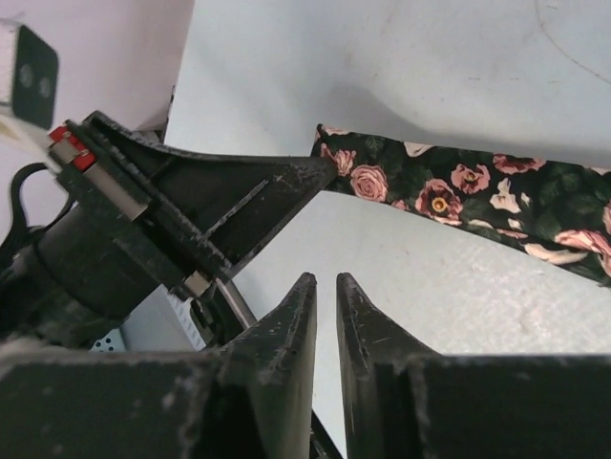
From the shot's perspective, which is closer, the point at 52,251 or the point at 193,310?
the point at 52,251

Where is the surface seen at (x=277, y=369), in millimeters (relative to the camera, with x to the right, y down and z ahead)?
(-4, 23, 67)

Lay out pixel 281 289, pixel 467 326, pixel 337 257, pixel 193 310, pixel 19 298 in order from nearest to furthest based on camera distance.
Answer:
pixel 19 298 → pixel 467 326 → pixel 337 257 → pixel 281 289 → pixel 193 310

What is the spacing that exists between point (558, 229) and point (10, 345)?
238 millimetres

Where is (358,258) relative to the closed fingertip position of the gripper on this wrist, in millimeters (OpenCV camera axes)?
(27, 1, 116)

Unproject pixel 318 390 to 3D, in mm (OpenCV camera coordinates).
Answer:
(11, 129, 330)

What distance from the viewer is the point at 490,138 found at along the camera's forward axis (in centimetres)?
18.6

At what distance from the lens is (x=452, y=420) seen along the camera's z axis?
30 mm

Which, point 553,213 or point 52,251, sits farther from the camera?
point 52,251

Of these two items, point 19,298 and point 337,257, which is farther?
point 337,257

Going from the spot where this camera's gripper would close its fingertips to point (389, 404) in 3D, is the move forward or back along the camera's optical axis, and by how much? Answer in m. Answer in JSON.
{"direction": "back", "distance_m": 0.104}

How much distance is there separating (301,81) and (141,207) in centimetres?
14.1

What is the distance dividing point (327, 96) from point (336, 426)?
0.807ft

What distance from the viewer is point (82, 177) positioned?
0.18 m

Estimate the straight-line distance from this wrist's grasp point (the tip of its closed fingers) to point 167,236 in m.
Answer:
0.09

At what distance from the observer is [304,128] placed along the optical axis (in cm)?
27.8

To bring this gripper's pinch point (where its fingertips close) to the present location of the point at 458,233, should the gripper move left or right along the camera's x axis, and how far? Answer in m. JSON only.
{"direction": "right", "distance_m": 0.072}

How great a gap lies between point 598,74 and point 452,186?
70mm

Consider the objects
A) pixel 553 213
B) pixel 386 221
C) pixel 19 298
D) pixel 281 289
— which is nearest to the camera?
pixel 553 213

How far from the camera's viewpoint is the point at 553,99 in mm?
163

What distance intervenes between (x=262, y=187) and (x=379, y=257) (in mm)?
86

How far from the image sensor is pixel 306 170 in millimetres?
223

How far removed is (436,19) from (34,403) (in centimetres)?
21.5

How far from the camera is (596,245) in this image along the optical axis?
15.2 cm

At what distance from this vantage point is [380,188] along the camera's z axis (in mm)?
212

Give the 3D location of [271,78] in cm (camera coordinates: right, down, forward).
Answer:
(-2.4, -10.6, 29.2)

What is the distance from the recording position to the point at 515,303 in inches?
7.59
